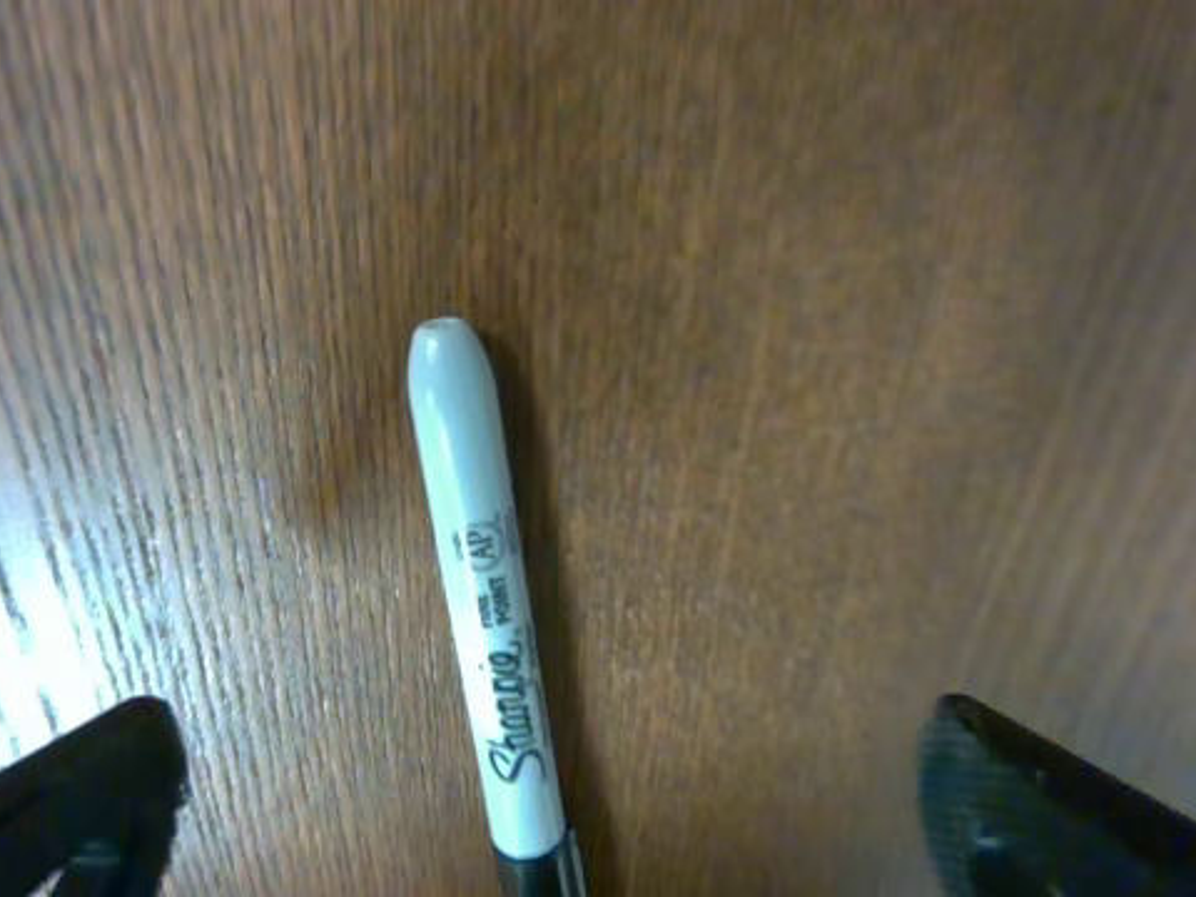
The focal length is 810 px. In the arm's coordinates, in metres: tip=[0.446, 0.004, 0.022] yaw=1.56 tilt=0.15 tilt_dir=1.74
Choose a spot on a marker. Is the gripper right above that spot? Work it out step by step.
Marker: at (454, 414)
Where the gripper would land: (529, 617)
Gap right in the picture ~ -0.009 m
Gap up in the picture ~ 0.031 m
Picture right, in the arm's axes = (cos(yaw), sin(yaw)) = (cos(1.56), sin(1.56)) = (0.011, 1.000)
Picture up, in the arm's axes = (-sin(yaw), cos(yaw)) = (-1.000, 0.011)
Move = gap right * picture right + gap up * picture up = -0.009 * (0.011, 1.000) + 0.031 * (-1.000, 0.011) = (-0.031, -0.009) m
Target = tip + move = (0.446, 0.004) + (-0.031, -0.009) = (0.415, -0.005) m
Length of the move = sqrt((-0.031)**2 + (-0.009)**2) = 0.032 m
Lined up (within 0.02 m)? 0.032 >= 0.02, so no
